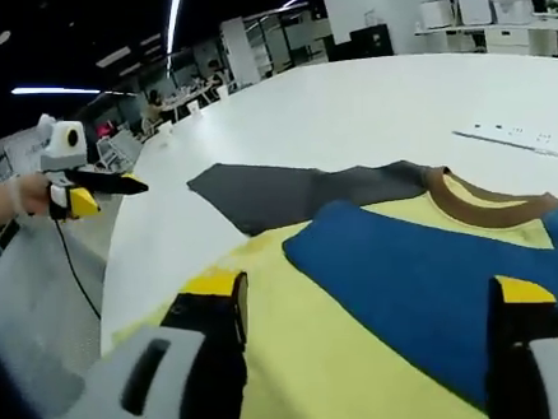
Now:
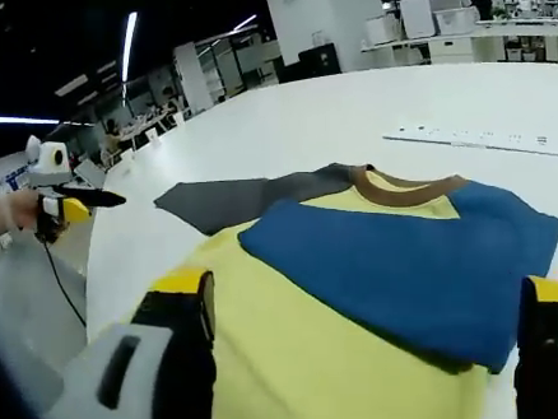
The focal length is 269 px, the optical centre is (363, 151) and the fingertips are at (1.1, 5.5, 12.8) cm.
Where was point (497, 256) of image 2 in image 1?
out of view
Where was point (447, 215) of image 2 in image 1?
[540, 244]
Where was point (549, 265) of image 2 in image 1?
out of view
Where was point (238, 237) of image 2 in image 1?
[283, 246]
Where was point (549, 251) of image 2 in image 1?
out of view
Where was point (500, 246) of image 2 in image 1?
out of view
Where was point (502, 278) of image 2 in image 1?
out of view
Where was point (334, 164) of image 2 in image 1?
[403, 162]
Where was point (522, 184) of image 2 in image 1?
out of view
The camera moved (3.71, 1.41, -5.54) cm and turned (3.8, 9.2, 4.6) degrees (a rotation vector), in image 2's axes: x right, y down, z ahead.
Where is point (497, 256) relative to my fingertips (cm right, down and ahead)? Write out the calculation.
Same point in image 1: out of view, so can't triangulate
Depth ~ 17.8 cm
Right of the camera ~ 10.4 cm
Down from the camera ~ 8.1 cm
From the fingertips = (right, down, depth) - fingertips = (10.4, 8.1, 17.8) - (1.1, 5.5, 12.8) = (9.3, 2.6, 5.0) cm
Between the fingers? no
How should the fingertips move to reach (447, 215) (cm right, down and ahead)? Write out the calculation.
Same point in image 1: (540, 244)
Lens distortion: too large to triangulate
Depth ~ 23.9 cm
Right of the camera ~ 7.9 cm
Down from the camera ~ 6.0 cm
From the fingertips = (right, down, depth) - fingertips = (7.9, 6.0, 23.9) - (1.1, 5.5, 12.8) = (6.8, 0.5, 11.1) cm
Between the fingers? no
